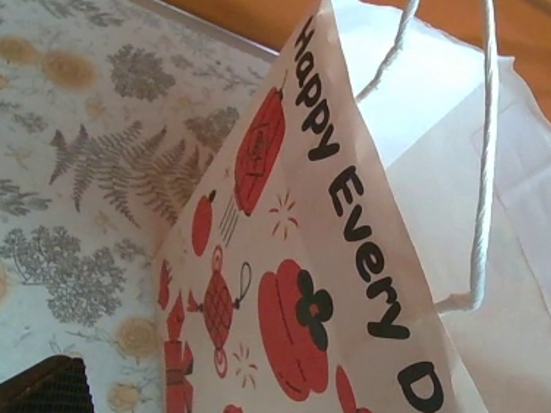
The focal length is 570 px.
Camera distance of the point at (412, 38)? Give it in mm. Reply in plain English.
Seen from the camera, the point at (412, 38) lies at a depth of 258 mm.
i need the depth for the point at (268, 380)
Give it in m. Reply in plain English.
The estimated depth of the point at (268, 380) from the camera is 0.252 m.
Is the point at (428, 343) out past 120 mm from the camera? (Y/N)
Y
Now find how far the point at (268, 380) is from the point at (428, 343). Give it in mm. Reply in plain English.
From the point at (428, 343) to the point at (268, 380) it is 101 mm.
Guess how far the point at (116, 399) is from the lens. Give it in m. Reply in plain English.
Looking through the camera, the point at (116, 399) is about 0.375 m away.
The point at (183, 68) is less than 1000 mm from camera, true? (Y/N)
Y
